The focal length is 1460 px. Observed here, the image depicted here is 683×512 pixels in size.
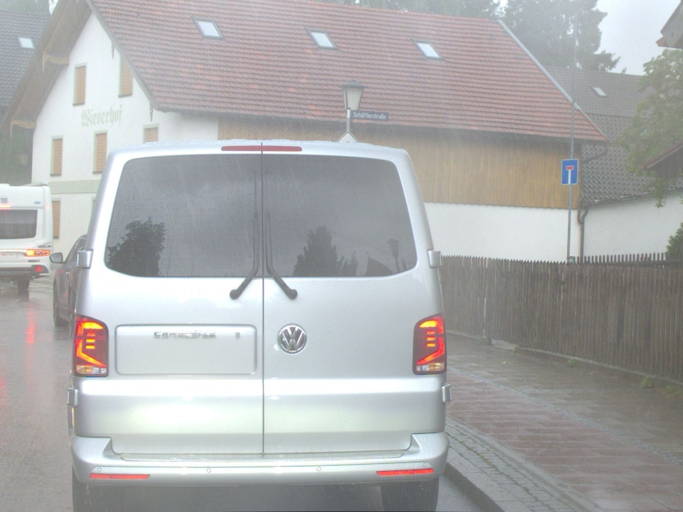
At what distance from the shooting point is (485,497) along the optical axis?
21.7 feet

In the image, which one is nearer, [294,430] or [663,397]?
[294,430]

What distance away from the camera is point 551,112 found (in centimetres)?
4667

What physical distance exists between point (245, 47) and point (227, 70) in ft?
6.39

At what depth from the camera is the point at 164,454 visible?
21.5 ft

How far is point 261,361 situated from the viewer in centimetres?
654

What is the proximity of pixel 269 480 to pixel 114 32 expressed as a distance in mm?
41272

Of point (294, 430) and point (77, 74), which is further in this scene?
point (77, 74)

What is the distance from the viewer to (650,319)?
45.3 feet

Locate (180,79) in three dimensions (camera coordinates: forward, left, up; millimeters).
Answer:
(41481, 4579, 4985)

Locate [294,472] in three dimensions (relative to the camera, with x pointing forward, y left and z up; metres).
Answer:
(6.62, 0.21, -0.97)

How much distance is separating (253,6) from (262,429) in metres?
41.9

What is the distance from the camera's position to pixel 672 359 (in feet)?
43.7

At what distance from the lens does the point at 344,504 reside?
6586 millimetres

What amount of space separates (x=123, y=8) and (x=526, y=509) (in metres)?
39.4

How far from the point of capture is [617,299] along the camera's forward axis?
14758mm

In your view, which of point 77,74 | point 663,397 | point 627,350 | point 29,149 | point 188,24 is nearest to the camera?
point 663,397

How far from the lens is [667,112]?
3728 centimetres

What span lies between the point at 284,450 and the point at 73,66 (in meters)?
44.0

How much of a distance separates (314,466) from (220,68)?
1457 inches

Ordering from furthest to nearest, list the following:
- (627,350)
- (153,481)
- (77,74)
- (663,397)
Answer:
(77,74) > (627,350) > (663,397) > (153,481)

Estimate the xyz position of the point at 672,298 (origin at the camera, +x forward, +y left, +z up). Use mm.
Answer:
(13355, -3021, -390)

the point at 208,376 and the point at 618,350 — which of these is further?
the point at 618,350
